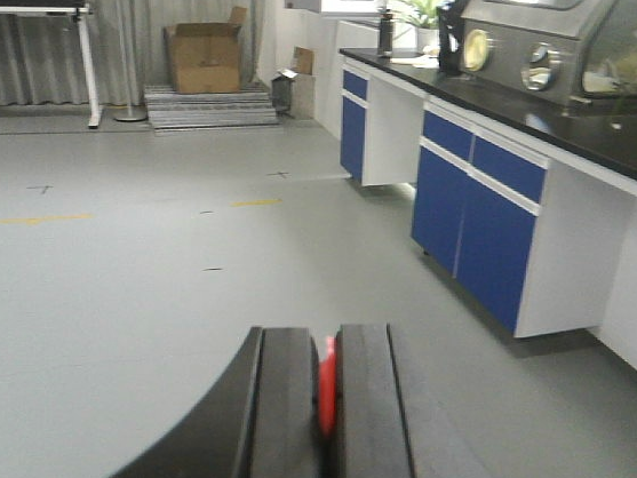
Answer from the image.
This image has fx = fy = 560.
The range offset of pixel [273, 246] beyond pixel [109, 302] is 0.46 m.
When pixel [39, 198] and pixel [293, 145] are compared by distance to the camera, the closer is pixel [39, 198].
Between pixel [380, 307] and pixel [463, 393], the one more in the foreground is pixel [463, 393].
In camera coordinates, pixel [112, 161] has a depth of 3.45 m.
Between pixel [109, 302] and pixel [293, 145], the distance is 2.17 m.
